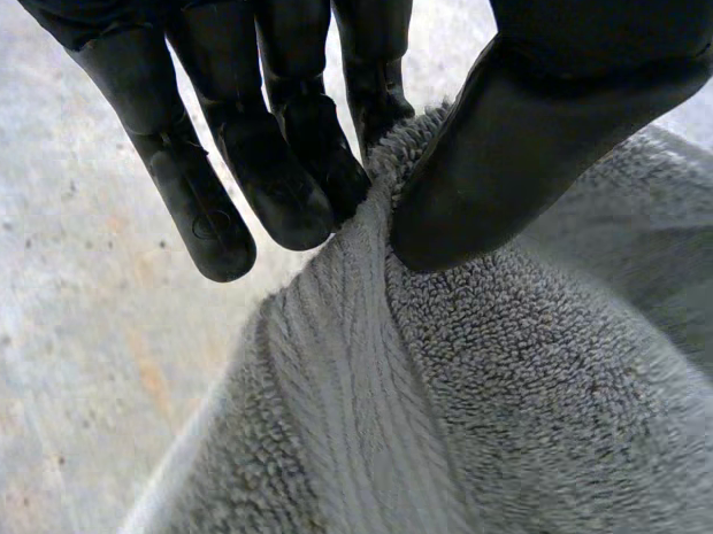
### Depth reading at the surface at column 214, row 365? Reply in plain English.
Estimated at 20.7 in.

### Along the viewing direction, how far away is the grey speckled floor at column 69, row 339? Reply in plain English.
Close to 20.9 in.

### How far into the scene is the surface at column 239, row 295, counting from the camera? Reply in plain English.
Close to 22.1 in.

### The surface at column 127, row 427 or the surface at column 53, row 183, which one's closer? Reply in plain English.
The closer one is the surface at column 127, row 427.

